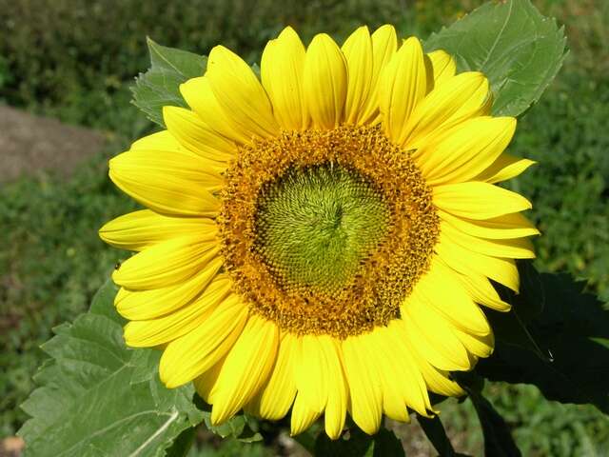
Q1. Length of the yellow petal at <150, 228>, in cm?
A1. About 5.2 centimeters.

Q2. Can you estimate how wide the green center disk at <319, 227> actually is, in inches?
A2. About 2.5 inches.

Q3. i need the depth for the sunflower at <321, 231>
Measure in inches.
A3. About 21.9 inches.

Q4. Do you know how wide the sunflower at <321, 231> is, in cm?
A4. About 20.3 centimeters.

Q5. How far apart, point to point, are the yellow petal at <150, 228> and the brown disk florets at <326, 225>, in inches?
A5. About 3.2 inches.

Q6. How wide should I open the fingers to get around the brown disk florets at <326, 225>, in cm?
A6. About 9.9 centimeters.

